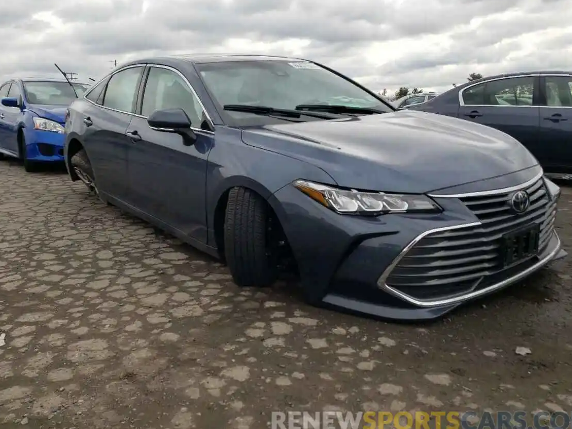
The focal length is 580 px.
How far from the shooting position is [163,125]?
3.55 m

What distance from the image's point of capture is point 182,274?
382 cm

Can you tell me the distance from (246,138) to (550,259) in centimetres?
187

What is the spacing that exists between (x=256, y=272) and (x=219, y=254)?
453 mm

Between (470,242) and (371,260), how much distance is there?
18.7 inches

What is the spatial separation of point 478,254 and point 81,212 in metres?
4.15

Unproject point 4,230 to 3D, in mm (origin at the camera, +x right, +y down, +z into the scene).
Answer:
(-2442, 143, 4981)

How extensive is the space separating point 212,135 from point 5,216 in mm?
3092

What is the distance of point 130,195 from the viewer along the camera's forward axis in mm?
4545

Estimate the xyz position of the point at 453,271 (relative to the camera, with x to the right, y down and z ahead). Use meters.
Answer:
(0.79, 0.27, 2.75)

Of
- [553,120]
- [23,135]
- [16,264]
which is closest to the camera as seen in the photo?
[16,264]

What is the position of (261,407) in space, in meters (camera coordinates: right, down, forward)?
(-0.10, 0.75, 2.25)

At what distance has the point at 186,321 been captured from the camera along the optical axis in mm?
3049

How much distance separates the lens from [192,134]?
363 cm

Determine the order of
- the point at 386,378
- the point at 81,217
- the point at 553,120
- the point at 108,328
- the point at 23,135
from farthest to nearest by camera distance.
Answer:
the point at 23,135 → the point at 553,120 → the point at 81,217 → the point at 108,328 → the point at 386,378

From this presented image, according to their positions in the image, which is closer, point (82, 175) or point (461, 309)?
point (461, 309)

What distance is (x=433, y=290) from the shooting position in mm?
2781

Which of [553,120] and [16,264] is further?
[553,120]

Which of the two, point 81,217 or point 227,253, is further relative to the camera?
point 81,217

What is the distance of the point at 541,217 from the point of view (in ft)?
10.3

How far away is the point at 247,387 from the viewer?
240cm

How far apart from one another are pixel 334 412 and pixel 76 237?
3228 millimetres

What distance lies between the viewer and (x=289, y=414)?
220 cm
